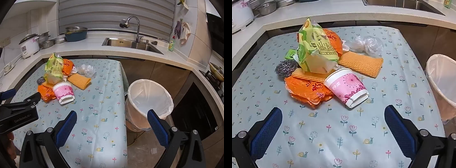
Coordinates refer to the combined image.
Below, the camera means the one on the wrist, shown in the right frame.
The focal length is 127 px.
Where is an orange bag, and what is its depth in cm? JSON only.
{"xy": [307, 90], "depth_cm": 29.2}
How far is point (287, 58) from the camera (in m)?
0.42
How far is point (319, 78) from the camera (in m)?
0.32
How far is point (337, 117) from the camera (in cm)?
26.7
